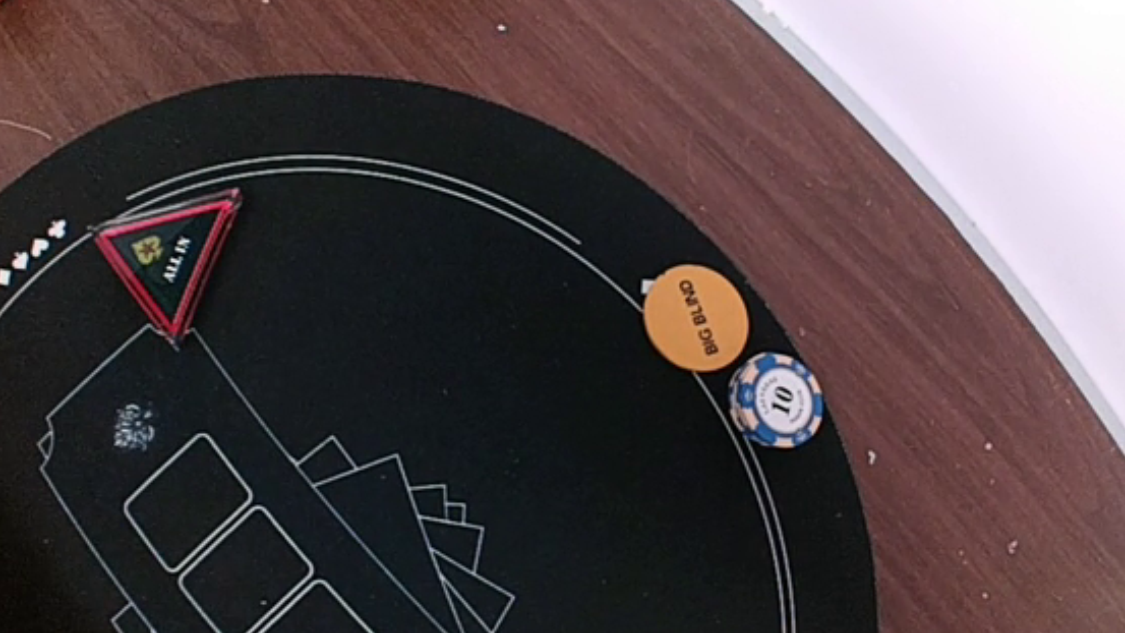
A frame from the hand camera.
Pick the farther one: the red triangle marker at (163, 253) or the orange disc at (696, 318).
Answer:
The orange disc.
